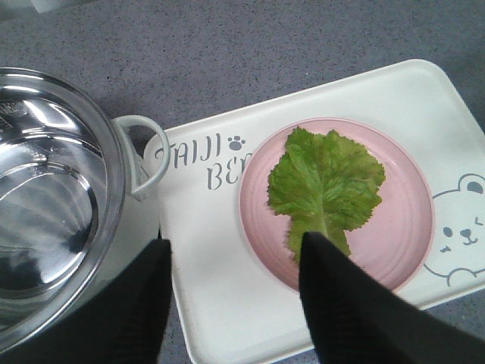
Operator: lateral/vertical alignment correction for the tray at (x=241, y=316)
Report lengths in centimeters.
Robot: 1.1 to the right and 19.8 down
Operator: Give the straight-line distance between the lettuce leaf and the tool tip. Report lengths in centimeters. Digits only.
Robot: 29.3
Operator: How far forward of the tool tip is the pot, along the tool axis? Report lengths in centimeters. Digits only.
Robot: 24.3
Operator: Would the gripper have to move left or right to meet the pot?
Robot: left
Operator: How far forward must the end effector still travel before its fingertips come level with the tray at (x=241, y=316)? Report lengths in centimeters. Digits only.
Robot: 18.4
